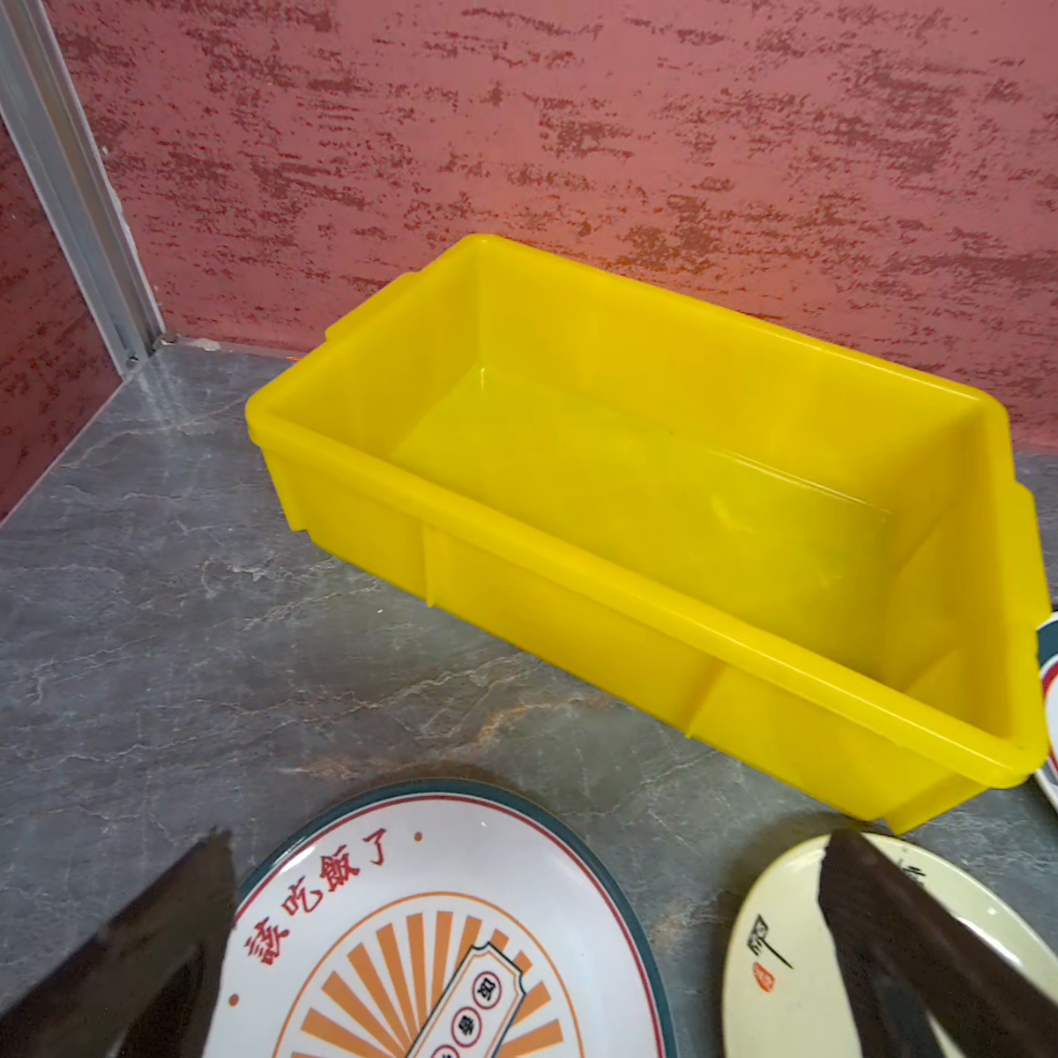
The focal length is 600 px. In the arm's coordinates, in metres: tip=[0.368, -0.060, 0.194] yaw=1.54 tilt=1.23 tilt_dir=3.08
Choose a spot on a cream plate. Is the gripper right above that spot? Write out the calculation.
Cream plate: at (784, 994)
Going straight down, the gripper lands at: (482, 1027)
Offset right in the picture ≈ 0.122 m
Offset up in the picture ≈ 0.009 m
Picture right, in the arm's axes = (cos(yaw), sin(yaw)) = (cos(1.54), sin(1.54)) = (0.031, 1.000)
Picture up, in the arm's axes = (-sin(yaw), cos(yaw)) = (-1.000, 0.031)
Move = offset right × picture right + offset up × picture up = 0.122 × (0.031, 1.000) + 0.009 × (-1.000, 0.031) = (-0.005, 0.122) m
Target = tip + move = (0.368, -0.060) + (-0.005, 0.122) = (0.363, 0.062) m
Distance to move = √((-0.005)² + 0.122²) = 0.122 m
Lined up (within 0.02 m)? 0.122 ≥ 0.02, so no
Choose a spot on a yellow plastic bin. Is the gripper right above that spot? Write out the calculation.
Yellow plastic bin: at (731, 512)
Going straight down, the gripper lands at: (482, 1027)
Offset right in the picture ≈ 0.159 m
Offset up in the picture ≈ 0.257 m
Picture right, in the arm's axes = (cos(yaw), sin(yaw)) = (cos(1.54), sin(1.54)) = (0.031, 1.000)
Picture up, in the arm's axes = (-sin(yaw), cos(yaw)) = (-1.000, 0.031)
Move = offset right × picture right + offset up × picture up = 0.159 × (0.031, 1.000) + 0.257 × (-1.000, 0.031) = (-0.252, 0.167) m
Target = tip + move = (0.368, -0.060) + (-0.252, 0.167) = (0.116, 0.107) m
Distance to move = √((-0.252)² + 0.167²) = 0.302 m
Lined up (within 0.02 m)? 0.302 ≥ 0.02, so no
